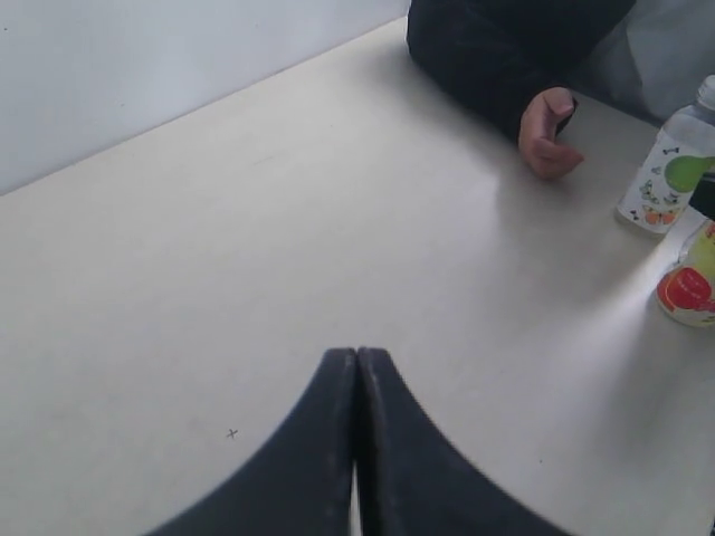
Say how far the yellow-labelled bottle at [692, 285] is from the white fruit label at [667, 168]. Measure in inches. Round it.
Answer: 5 inches
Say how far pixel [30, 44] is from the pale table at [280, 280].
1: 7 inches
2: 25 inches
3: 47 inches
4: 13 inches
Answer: 4
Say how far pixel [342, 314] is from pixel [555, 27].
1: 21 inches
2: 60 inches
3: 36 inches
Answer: 1
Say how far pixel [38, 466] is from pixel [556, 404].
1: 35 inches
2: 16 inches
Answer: 2
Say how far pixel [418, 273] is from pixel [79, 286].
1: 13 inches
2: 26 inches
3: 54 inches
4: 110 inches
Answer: 1
